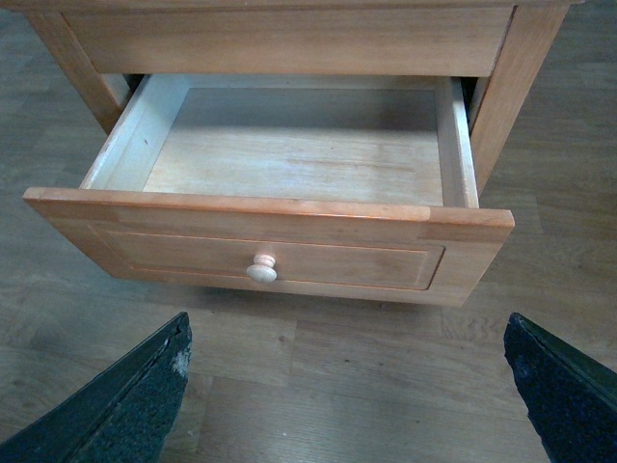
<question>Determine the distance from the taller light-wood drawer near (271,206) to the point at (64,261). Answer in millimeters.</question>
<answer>679 millimeters.</answer>
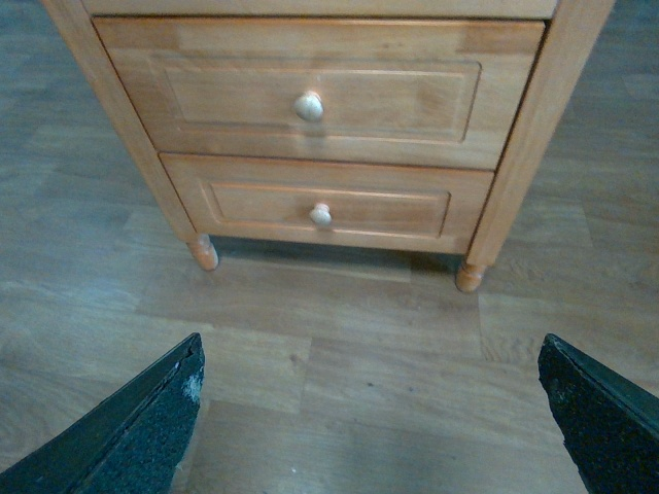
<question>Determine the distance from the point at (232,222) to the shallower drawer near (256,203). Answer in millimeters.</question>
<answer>65 millimeters.</answer>
